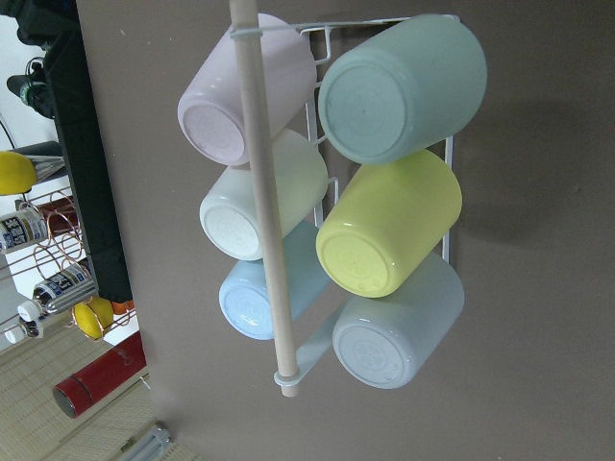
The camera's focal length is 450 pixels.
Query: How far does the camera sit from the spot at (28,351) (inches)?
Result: It's roughly 64.3 in from the lens.
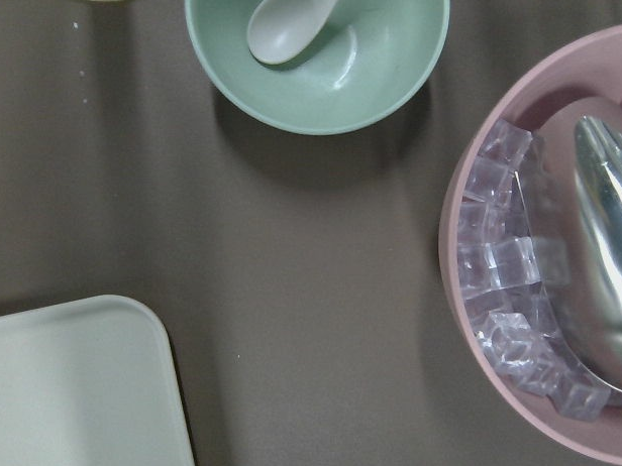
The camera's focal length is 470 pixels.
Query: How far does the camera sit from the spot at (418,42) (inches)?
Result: It's roughly 10.2 in from the lens.
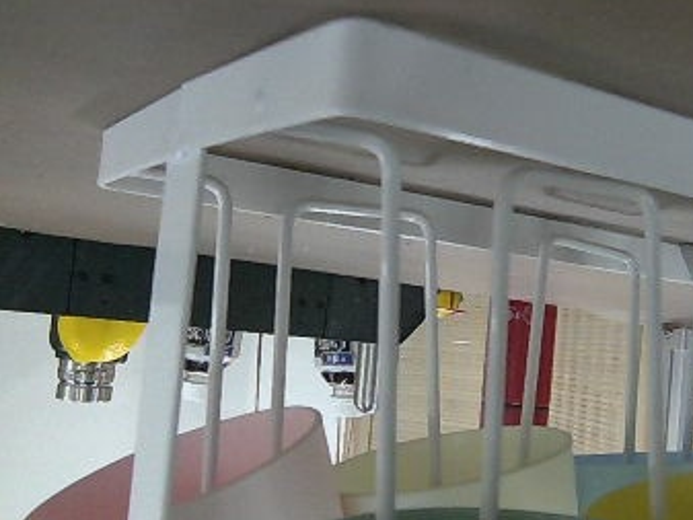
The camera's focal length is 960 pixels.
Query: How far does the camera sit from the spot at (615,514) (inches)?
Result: It's roughly 8.4 in from the lens.
